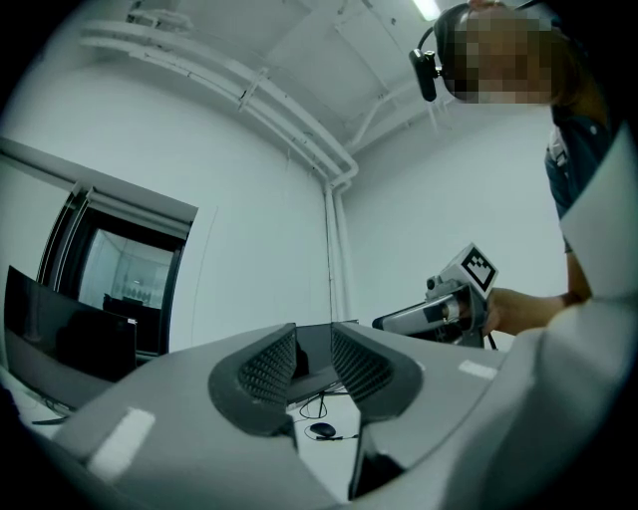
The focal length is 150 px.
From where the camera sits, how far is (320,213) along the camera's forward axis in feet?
5.07

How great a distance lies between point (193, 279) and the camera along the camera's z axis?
22.55 inches

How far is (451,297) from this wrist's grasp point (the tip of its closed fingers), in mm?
157

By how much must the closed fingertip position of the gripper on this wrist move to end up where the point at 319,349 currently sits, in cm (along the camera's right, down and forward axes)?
(1.0, 45.0, 59.9)

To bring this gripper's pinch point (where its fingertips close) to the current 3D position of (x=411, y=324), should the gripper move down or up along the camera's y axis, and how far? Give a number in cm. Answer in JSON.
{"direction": "down", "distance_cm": 2.5}

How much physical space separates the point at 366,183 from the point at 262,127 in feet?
4.44

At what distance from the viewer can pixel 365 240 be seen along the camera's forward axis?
1.52 m

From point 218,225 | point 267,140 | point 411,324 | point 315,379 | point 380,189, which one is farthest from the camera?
point 380,189

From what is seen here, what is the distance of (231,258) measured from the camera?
757 mm

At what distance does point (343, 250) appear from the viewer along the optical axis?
1.53 m

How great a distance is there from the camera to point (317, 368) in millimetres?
660

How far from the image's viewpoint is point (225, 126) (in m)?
0.93

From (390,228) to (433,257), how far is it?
0.49 metres

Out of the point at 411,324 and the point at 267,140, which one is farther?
the point at 267,140

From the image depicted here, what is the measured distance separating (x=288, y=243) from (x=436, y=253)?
1207 millimetres

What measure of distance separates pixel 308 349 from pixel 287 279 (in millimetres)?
470

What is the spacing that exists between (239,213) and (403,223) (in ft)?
4.57

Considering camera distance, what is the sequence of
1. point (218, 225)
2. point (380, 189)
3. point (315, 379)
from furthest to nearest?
point (380, 189), point (218, 225), point (315, 379)

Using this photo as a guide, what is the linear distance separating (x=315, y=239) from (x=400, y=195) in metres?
1.02

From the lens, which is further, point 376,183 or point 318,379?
point 376,183

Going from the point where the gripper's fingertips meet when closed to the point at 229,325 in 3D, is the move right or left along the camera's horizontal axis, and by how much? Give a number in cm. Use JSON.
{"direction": "left", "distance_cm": 43.4}

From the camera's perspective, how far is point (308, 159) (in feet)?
4.82

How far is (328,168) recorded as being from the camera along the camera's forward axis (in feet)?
5.74

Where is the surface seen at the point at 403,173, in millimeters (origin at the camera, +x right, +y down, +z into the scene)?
(990, -908, 1454)

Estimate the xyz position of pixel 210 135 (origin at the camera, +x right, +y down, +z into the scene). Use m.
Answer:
(-0.785, -0.879, 0.811)

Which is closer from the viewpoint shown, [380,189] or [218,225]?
[218,225]

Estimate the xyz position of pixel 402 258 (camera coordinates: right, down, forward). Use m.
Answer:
(0.766, 0.046, 1.231)
